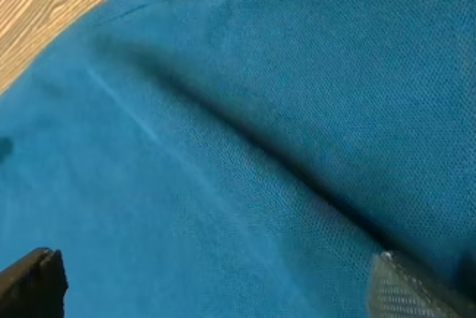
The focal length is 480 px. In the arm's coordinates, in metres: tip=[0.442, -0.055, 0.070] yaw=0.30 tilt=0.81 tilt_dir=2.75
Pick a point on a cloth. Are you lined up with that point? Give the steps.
Cloth: pixel (309, 107)
Spot straight below the gripper: (356, 221)
Error right in the picture ≈ -0.021 m
Error up in the picture ≈ 0.037 m
Picture right, in the arm's axes = (cos(yaw), sin(yaw)) = (cos(0.30), sin(0.30)) = (0.955, 0.296)
Picture up, in the arm's axes = (-sin(yaw), cos(yaw)) = (-0.296, 0.955)
Move = error right * picture right + error up * picture up = -0.021 * (0.955, 0.296) + 0.037 * (-0.296, 0.955) = (-0.031, 0.029) m
New position = tip + move = (0.442, -0.055) + (-0.031, 0.029) = (0.411, -0.026) m
Distance to move = sqrt((-0.031)^2 + 0.029^2) = 0.042 m
Lined up (within 0.02 m)? 0.042 >= 0.02, so no
